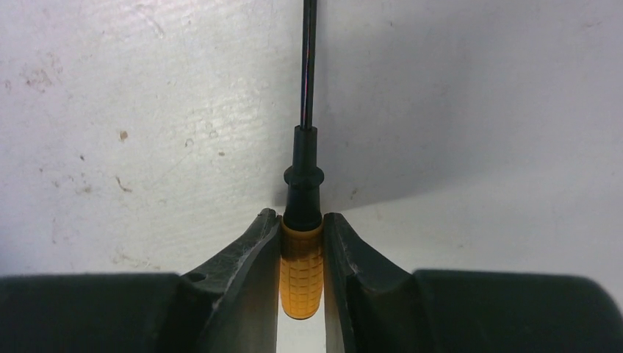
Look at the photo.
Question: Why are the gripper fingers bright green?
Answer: The gripper fingers aren't green; they are black.

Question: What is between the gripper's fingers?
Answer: The tool's orange and black handle

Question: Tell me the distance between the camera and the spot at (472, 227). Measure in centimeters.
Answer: Around 16.1 centimetres

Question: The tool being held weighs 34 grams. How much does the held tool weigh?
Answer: 34 grams

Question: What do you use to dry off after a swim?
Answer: A towel

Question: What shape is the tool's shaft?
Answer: It is long, thin and straight.

